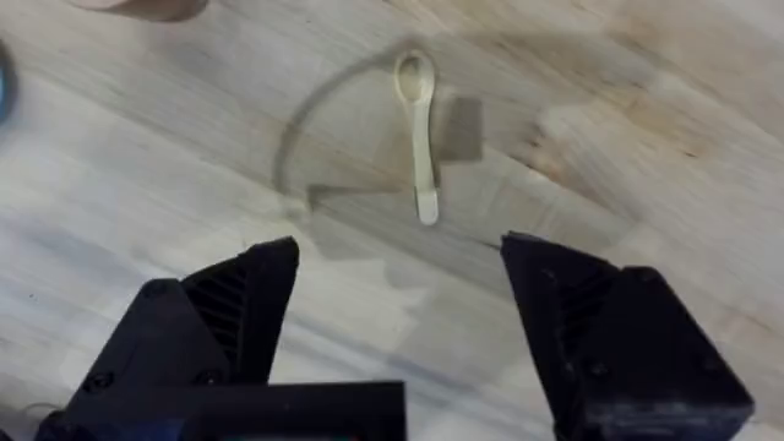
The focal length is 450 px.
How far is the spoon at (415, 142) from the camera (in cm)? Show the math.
Actual size ≈ 10.6 cm
Endpoints: (414, 50), (417, 216)
Size in the image = √((417 - 414)² + (216 - 50)²) = 166 px
Depth = focal length · actual size / size in the image = 450 · 10.6 / 166 = 28.7 cm
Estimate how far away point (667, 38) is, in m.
0.28
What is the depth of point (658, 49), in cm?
27.7
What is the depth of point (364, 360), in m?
0.34
